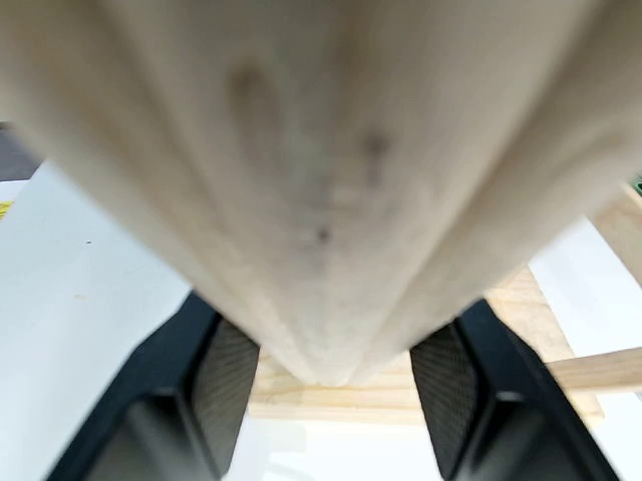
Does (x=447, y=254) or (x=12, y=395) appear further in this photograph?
(x=12, y=395)

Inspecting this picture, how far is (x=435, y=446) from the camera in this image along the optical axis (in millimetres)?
73

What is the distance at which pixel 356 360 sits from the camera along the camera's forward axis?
84 mm

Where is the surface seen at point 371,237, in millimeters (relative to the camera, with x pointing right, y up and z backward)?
(8, 3, -52)

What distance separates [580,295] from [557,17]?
0.321 m

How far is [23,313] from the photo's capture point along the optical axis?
223 millimetres

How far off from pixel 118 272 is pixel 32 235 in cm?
9.4

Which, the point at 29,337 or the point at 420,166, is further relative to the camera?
the point at 29,337

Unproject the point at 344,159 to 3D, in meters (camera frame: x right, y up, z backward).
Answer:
(0.003, 0.014, -0.045)

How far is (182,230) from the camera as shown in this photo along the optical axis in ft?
0.181

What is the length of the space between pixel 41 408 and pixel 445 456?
23.9cm

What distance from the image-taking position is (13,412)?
0.182m

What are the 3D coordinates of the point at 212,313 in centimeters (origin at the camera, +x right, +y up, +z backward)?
(-2.5, -1.3, -6.6)

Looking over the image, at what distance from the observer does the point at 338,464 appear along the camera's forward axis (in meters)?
0.173

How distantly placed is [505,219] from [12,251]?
35.9 centimetres

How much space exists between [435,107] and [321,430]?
189 mm

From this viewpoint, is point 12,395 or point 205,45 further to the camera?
point 12,395

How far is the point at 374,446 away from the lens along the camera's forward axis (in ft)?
0.586

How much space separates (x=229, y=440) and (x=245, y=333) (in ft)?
0.081

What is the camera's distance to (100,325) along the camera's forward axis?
22.3 cm

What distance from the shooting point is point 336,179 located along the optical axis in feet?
0.152

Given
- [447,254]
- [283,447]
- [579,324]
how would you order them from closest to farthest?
[447,254]
[283,447]
[579,324]

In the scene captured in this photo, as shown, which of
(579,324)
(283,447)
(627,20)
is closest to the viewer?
(627,20)
